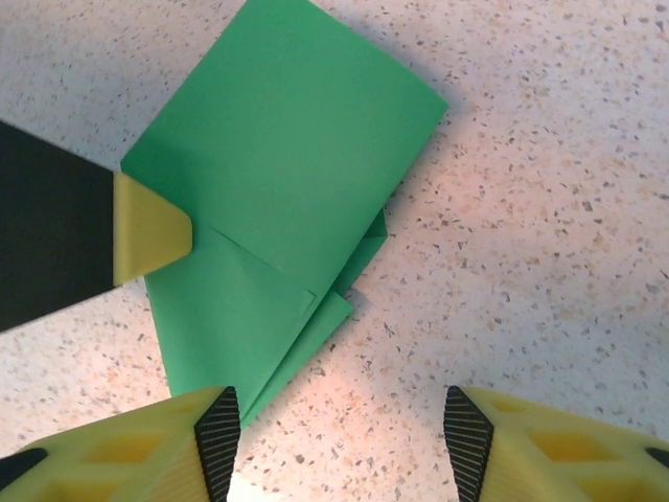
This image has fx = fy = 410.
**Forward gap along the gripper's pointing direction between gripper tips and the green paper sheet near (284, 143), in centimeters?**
9.8 centimeters.

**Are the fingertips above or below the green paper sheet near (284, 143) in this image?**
Below.

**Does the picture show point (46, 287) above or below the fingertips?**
Above.

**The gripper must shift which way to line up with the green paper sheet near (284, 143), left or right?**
Left.

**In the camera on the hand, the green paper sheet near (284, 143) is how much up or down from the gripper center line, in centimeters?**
Up by 4.0 centimeters.

